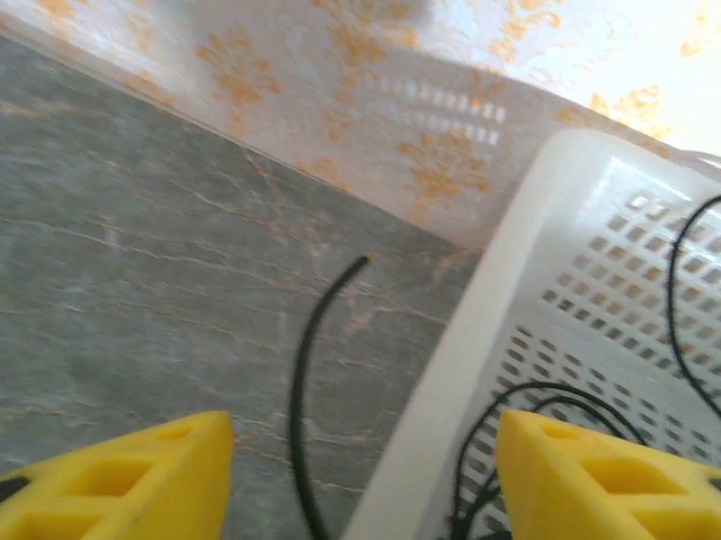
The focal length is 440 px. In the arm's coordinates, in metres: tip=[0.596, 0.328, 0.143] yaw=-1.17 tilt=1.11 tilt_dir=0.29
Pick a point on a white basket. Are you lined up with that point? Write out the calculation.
White basket: at (507, 270)
Going straight down, the gripper lands at: (304, 510)
Offset right in the image ≈ 0.049 m
Offset up in the image ≈ 0.056 m
Image right, in the arm's axes = (cos(yaw), sin(yaw)) = (cos(-1.17), sin(-1.17)) = (0.390, -0.921)
Image up, in the arm's axes = (-sin(yaw), cos(yaw)) = (0.921, 0.390)
Move = offset right × image right + offset up × image up = 0.049 × (0.390, -0.921) + 0.056 × (0.921, 0.390) = (0.071, -0.023) m
New position = tip + move = (0.596, 0.328) + (0.071, -0.023) = (0.667, 0.305) m
Distance to move = √(0.071² + (-0.023)²) = 0.075 m
Lined up (within 0.02 m)? 0.075 ≥ 0.02, so no
